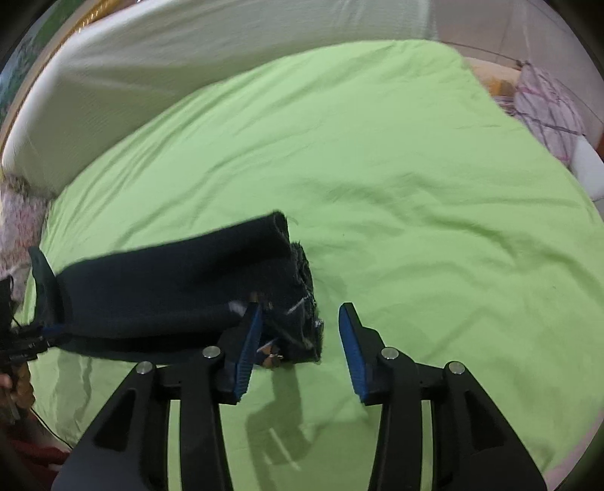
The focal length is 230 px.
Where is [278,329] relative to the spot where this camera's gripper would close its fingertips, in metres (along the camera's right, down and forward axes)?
(-0.013, 0.006, -0.011)

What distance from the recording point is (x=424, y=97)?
0.687 feet

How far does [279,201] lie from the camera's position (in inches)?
7.58

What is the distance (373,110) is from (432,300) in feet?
0.688

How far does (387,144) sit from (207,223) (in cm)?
18.6

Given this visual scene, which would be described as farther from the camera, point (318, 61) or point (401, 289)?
point (318, 61)

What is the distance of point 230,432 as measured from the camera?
0.382 feet

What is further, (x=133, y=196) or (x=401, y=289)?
(x=133, y=196)

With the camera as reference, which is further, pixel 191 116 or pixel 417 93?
pixel 191 116

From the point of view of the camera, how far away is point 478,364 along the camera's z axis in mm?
97

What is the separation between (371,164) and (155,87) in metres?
0.427

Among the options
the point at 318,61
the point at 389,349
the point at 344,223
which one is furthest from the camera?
the point at 318,61

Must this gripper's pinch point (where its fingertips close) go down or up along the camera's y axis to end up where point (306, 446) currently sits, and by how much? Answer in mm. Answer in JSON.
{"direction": "down", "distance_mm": 83}

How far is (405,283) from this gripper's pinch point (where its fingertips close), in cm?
6.7

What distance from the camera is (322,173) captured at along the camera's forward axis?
0.637 feet

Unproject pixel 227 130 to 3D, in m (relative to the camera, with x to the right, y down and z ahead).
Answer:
(-0.096, -0.157, 0.267)

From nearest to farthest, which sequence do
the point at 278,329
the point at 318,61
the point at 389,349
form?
1. the point at 389,349
2. the point at 278,329
3. the point at 318,61

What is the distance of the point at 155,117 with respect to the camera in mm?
347

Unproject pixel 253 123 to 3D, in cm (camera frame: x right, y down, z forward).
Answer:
(-5.9, -16.0, 25.9)

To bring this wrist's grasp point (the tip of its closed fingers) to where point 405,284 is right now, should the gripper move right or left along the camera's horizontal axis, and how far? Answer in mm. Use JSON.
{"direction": "right", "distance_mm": 65}

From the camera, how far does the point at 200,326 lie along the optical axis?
0.118m

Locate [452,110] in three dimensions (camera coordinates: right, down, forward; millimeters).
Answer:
(176, -162, 190)

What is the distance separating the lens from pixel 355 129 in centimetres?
21.0

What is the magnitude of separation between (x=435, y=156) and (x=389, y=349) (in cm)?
17.5

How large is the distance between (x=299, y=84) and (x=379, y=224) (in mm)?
252

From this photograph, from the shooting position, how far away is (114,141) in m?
0.346

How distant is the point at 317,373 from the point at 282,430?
4.6cm
